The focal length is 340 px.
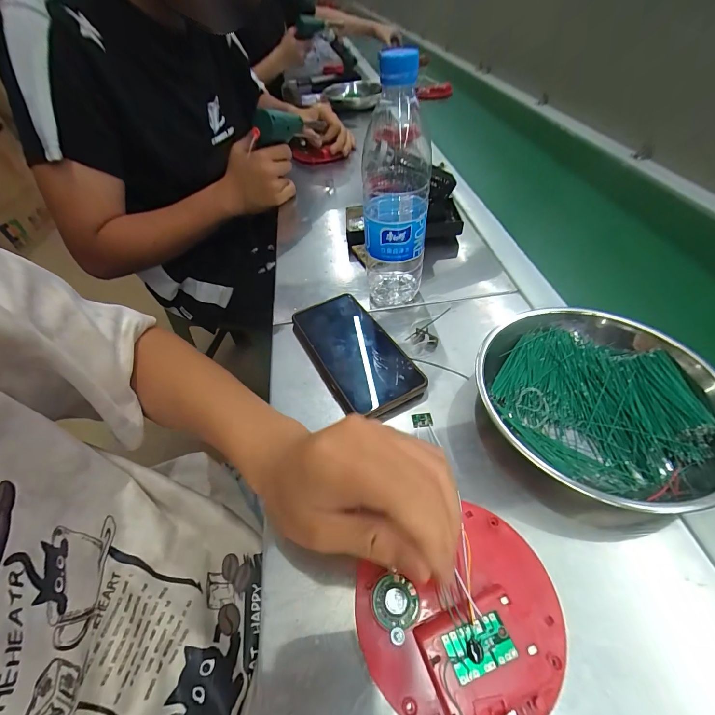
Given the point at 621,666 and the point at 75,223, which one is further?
the point at 75,223

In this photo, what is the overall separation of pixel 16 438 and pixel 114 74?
0.587 m

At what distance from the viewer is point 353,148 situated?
80.5 cm

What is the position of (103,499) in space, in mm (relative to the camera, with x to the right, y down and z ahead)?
(-212, 118, 282)

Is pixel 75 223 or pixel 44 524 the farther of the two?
pixel 75 223

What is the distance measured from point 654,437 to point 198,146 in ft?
2.703

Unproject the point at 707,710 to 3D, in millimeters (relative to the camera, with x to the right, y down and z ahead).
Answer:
(186, 188, 180)

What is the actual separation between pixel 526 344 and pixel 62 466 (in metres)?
0.394

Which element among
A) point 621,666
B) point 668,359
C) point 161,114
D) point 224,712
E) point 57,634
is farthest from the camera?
point 161,114

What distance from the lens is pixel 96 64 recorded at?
1.640ft

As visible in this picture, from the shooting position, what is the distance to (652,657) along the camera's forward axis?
0.637ft

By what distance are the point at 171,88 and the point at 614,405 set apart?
846 millimetres

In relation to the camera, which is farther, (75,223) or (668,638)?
(75,223)

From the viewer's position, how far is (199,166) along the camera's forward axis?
0.646 m

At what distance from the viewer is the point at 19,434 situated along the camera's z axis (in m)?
0.207

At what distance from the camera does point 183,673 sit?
259mm

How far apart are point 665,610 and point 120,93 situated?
0.854m

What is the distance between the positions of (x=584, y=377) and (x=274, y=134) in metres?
0.608

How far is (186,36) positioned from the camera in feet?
1.849

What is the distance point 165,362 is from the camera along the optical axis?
1.051 ft

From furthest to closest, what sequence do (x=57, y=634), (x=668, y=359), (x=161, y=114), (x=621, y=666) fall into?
(x=161, y=114) → (x=668, y=359) → (x=57, y=634) → (x=621, y=666)

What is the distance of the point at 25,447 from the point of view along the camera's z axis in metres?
0.212

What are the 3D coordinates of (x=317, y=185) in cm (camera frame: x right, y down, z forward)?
(-9.0, -38.7, 76.3)
